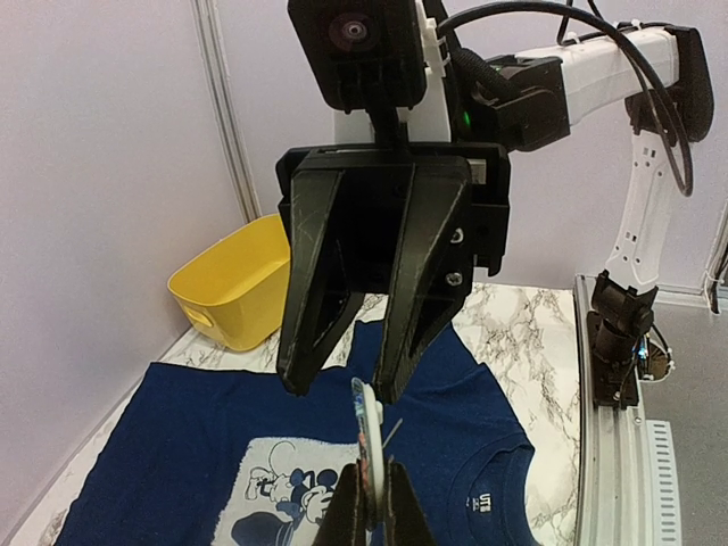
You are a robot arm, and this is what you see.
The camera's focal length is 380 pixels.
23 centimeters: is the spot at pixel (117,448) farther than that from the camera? Yes
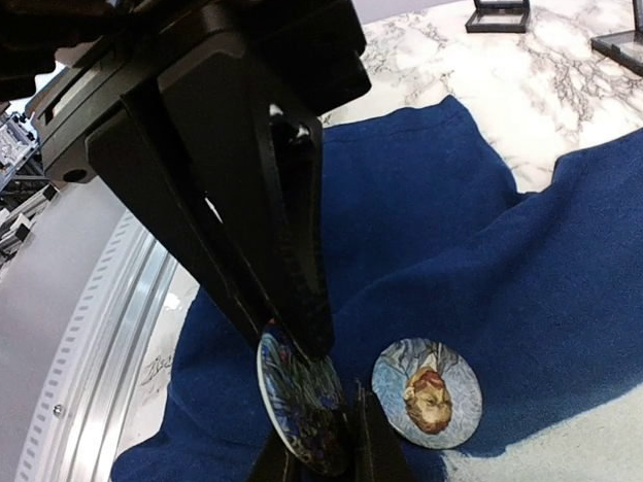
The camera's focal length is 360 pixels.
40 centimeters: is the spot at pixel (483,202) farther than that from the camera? No
